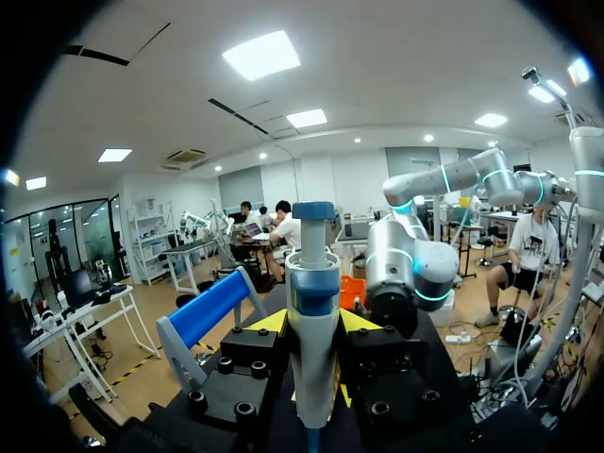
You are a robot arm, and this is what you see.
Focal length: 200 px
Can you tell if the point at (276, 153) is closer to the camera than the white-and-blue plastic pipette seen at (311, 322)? No.
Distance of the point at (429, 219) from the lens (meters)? 3.82 m.
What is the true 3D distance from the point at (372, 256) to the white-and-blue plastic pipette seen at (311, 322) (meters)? 0.31 m.
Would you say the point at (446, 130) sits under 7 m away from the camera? Yes.
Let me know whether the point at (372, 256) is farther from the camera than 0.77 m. No.
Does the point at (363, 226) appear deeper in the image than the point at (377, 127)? No.
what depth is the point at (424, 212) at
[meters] 3.82 m.
